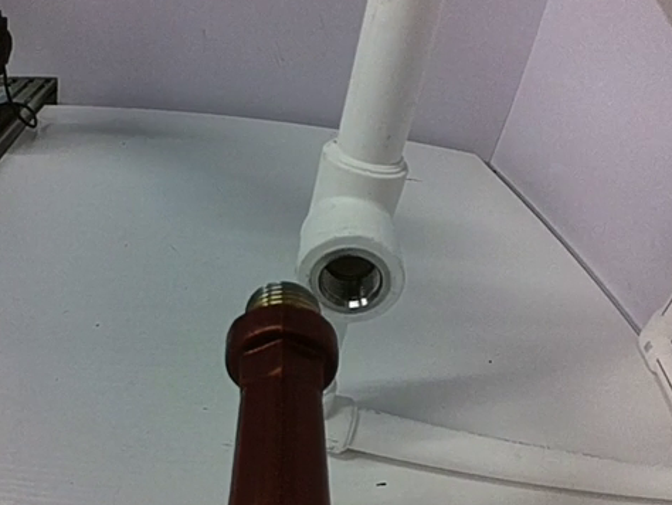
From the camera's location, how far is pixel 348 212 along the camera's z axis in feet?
0.583

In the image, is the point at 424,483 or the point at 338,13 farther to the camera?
the point at 338,13

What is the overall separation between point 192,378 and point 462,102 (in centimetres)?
67.4

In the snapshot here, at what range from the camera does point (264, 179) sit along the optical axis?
549 mm

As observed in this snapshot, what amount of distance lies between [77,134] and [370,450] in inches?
20.59

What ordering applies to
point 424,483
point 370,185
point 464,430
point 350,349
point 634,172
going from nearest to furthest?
point 370,185 → point 424,483 → point 464,430 → point 350,349 → point 634,172

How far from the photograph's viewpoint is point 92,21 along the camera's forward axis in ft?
1.930

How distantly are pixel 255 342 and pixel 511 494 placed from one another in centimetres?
25.0

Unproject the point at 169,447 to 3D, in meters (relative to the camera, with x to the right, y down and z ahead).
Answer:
(-0.093, 0.110, 0.249)

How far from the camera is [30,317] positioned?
11.62 inches

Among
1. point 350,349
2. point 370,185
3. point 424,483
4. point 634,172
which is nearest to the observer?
point 370,185

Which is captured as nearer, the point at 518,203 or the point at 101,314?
the point at 101,314

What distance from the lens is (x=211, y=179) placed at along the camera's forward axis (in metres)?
0.523

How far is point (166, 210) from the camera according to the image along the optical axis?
0.450 m

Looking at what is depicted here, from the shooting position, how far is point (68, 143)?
1.728 feet

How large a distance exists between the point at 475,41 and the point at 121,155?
0.573 metres

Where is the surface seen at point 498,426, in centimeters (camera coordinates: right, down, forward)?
(12.0, 12.2, 32.5)

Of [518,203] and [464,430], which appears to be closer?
[464,430]

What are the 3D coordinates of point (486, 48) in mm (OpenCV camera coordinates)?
(256, -338, 746)

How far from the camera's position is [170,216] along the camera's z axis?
17.48 inches

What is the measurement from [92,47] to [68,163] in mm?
243

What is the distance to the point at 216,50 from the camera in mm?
658
